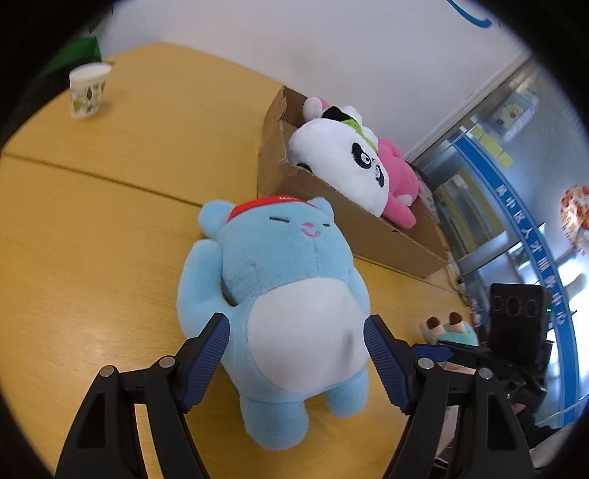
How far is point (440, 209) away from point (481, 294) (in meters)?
0.469

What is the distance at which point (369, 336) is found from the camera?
0.348 feet

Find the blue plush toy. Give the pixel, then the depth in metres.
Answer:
(284,295), 0.131 metres

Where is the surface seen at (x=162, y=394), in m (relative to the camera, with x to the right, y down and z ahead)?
(-0.044, 0.047, 0.055)

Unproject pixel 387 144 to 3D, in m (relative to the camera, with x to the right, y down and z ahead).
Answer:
(0.228, -0.268, 0.486)

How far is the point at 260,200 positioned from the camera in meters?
0.168

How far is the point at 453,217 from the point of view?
0.889m

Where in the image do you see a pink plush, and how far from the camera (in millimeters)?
(399, 177), 462 millimeters

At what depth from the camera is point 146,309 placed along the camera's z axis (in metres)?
0.146

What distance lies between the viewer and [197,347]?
3.24 inches

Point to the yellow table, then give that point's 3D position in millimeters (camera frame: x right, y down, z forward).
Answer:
(110, 221), at (-169, -29, 155)

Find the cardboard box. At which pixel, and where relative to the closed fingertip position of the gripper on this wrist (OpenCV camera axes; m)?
[353,221], offset (0.069, -0.072, 0.133)

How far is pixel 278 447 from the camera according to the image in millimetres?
108

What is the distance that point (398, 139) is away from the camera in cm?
94.6

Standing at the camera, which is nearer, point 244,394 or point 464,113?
point 244,394

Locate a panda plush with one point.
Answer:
(342, 158)

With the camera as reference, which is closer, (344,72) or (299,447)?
(299,447)

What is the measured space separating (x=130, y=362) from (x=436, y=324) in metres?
0.433

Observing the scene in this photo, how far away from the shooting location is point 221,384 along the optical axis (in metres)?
0.152

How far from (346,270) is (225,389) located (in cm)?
13.3

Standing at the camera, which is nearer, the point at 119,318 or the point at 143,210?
the point at 119,318

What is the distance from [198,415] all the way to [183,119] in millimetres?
376
